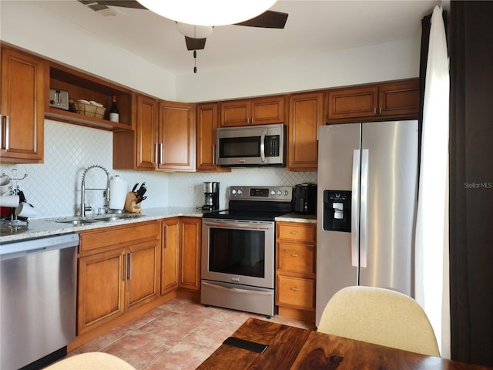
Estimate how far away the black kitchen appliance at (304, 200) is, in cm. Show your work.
Endpoints: (304, 183), (304, 214)
Actual span ≈ 31.8 cm
Span in pixels = 214 - 183 = 31 px
Focal length ≈ 310 px
Depth = focal length · actual span / span in pixels = 310 · 31.8 / 31 = 318.0 cm
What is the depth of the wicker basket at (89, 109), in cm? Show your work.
Endpoints: (74, 106), (105, 113)
Actual span ≈ 28.3 cm
Span in pixels = √((105 - 74)² + (113 - 106)²) = 32 px
Depth = focal length · actual span / span in pixels = 310 · 28.3 / 32 = 274.2 cm
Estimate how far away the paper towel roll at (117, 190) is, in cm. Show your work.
Endpoints: (118, 175), (117, 210)
Actual span ≈ 35.0 cm
Span in pixels = √((118 - 117)² + (210 - 175)²) = 35 px
Depth = focal length · actual span / span in pixels = 310 · 35.0 / 35 = 310.0 cm
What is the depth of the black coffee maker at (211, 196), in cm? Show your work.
Endpoints: (211, 181), (210, 210)
Actual span ≈ 34.5 cm
Span in pixels = √((211 - 210)² + (210 - 181)²) = 29 px
Depth = focal length · actual span / span in pixels = 310 · 34.5 / 29 = 368.8 cm
